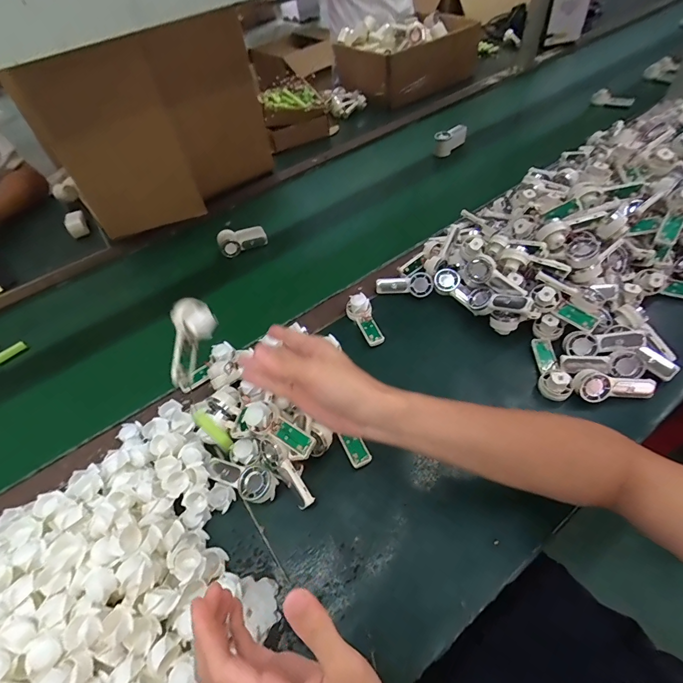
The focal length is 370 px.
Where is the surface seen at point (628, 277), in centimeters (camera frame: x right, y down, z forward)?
(43.0, -9.6, 56.0)

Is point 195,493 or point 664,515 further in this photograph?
point 195,493

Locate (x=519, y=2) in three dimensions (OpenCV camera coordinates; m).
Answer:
(0.550, -1.045, 1.154)

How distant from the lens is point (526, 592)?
495 mm

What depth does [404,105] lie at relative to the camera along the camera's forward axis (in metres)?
1.18

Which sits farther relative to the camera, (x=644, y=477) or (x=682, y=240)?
(x=682, y=240)

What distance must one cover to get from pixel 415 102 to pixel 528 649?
1.33 meters

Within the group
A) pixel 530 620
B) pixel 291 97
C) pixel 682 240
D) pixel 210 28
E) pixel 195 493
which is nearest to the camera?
pixel 195 493

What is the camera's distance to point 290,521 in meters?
0.43

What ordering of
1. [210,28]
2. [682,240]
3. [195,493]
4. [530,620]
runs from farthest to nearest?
1. [210,28]
2. [682,240]
3. [530,620]
4. [195,493]

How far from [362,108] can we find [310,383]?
1.06m

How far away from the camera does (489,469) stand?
351mm

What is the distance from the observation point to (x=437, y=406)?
334 mm

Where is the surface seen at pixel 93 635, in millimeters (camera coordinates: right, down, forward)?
(-218, 259, 329)

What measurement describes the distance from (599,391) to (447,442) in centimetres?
26.9

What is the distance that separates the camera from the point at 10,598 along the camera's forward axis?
340 mm

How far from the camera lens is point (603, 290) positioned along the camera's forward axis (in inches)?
21.12

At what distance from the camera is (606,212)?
0.52 meters

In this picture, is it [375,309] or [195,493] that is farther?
[375,309]

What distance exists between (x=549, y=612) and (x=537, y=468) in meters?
0.28

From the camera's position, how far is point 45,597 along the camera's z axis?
35.2 cm

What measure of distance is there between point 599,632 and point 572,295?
0.42m

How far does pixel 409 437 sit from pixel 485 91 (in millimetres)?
1155
